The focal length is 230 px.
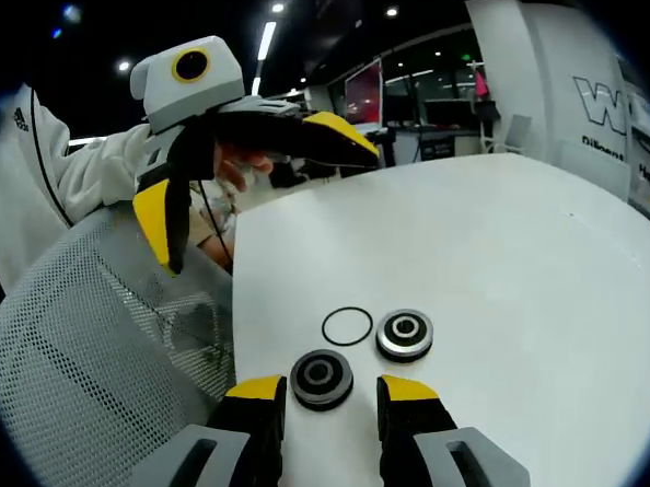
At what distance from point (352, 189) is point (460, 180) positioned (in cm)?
26.4

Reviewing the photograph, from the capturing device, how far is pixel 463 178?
479mm

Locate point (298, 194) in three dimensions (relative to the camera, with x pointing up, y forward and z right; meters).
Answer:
(0.123, 0.568, -0.067)

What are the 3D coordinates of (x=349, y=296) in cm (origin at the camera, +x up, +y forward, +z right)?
(-5.1, 22.0, 2.4)

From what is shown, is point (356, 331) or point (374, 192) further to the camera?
point (374, 192)

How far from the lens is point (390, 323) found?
0.520 ft

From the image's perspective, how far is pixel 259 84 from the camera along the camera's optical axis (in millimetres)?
3577

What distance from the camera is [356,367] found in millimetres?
151

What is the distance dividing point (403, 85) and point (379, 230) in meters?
3.718

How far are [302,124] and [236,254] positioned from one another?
27.0 cm

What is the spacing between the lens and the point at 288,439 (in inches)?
4.27

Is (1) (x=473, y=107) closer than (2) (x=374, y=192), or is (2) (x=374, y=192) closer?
(2) (x=374, y=192)

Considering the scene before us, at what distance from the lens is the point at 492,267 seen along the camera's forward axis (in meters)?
0.206

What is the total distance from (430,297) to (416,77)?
155.02 inches

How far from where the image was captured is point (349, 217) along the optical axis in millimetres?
381

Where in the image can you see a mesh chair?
(100, 346)

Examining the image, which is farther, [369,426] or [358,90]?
[358,90]

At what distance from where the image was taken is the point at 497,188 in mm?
400

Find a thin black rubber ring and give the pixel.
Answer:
(347, 326)
